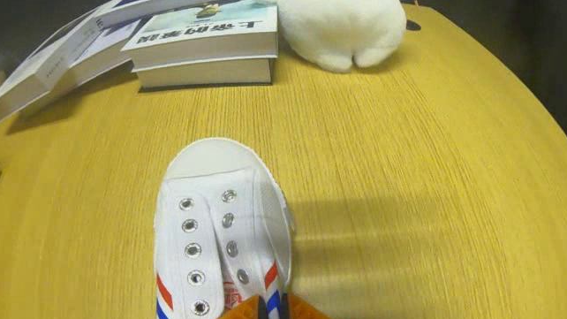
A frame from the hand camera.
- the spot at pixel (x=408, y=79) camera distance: 12.1 inches.
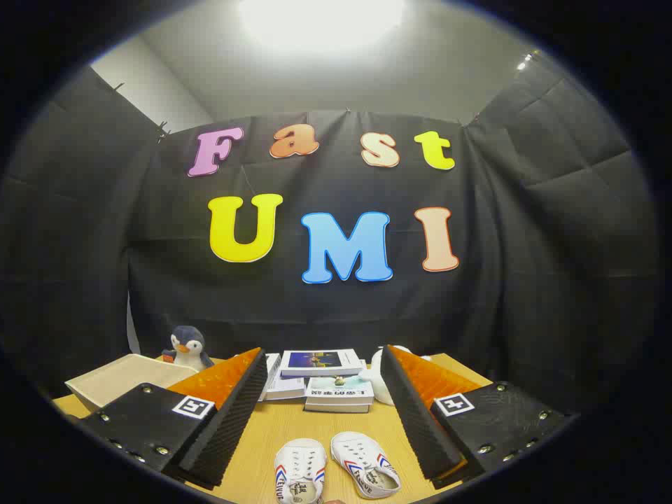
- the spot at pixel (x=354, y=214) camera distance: 38.0 inches.
